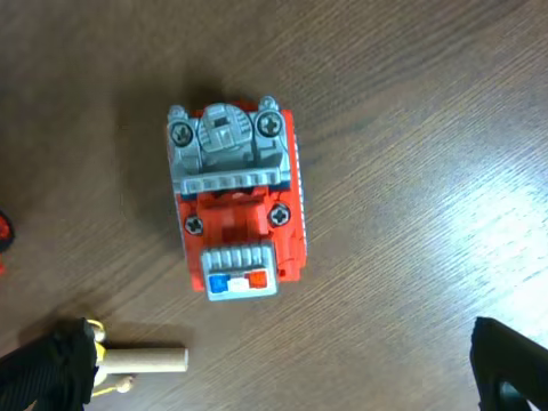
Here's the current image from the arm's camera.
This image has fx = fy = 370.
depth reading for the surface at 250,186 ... 172 millimeters
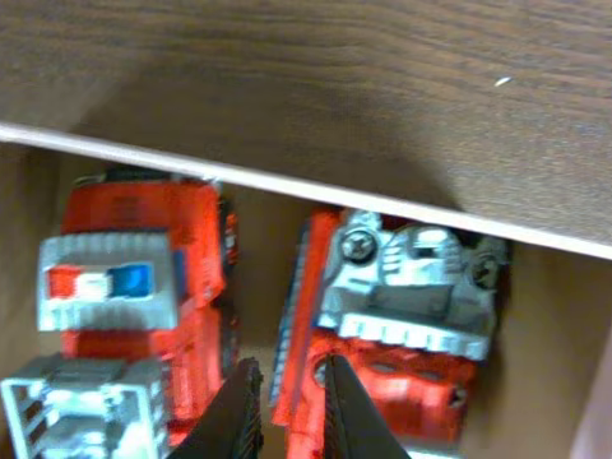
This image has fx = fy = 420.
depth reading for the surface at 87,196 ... 138 millimeters
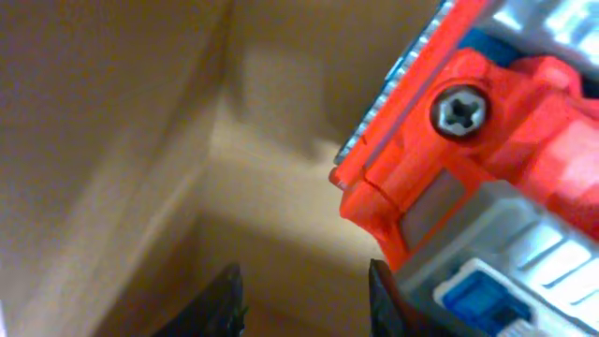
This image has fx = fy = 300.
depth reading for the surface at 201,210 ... 159 millimeters
